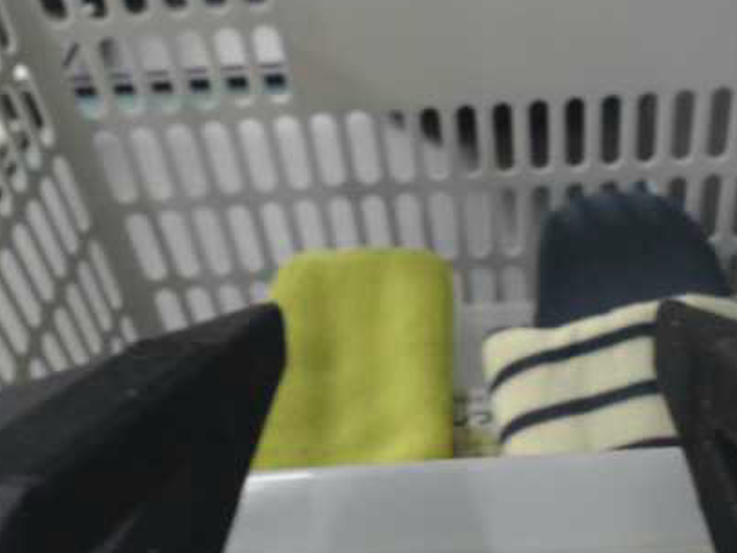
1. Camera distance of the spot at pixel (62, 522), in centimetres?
10.1 cm, roughly.
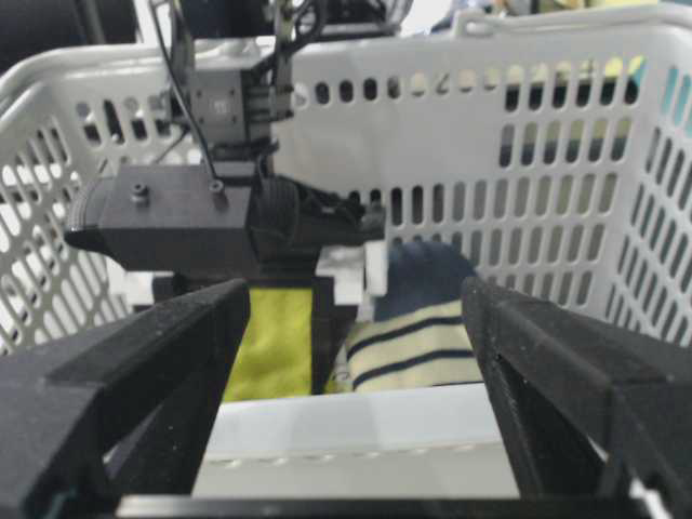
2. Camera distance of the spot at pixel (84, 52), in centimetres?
41.2 cm, roughly.
